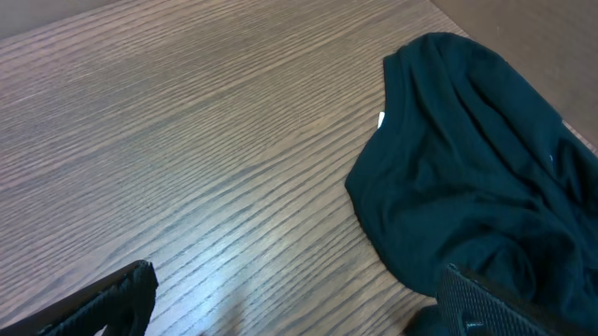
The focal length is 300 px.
What's the left-right separation from the fingertips to the dark garment at [472, 180]?

Right 0.159 m

What is the depth gap between the gripper fingertips and the dark garment at [472, 180], along the approach direction only?

0.174 m

